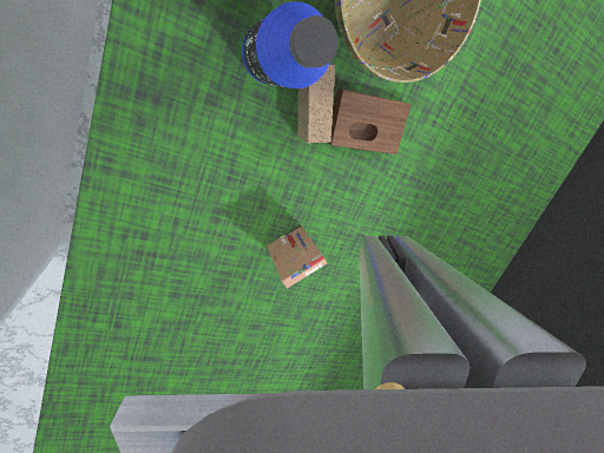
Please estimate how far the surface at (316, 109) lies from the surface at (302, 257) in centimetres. about 16.6 centimetres
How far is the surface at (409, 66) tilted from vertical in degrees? about 24 deg
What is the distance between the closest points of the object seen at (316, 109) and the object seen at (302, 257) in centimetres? about 11.7 centimetres
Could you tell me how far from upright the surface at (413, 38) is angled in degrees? about 37 deg
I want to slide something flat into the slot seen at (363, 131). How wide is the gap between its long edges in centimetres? about 2.0 centimetres
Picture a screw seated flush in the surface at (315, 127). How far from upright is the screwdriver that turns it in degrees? about 0 deg
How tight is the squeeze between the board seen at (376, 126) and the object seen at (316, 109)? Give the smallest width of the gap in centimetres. about 1.2 centimetres
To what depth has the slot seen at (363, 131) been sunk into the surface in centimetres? about 1.4 centimetres
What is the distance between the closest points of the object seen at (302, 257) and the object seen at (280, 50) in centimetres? about 17.8 centimetres
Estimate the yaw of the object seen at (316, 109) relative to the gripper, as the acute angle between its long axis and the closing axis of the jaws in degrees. about 89 deg
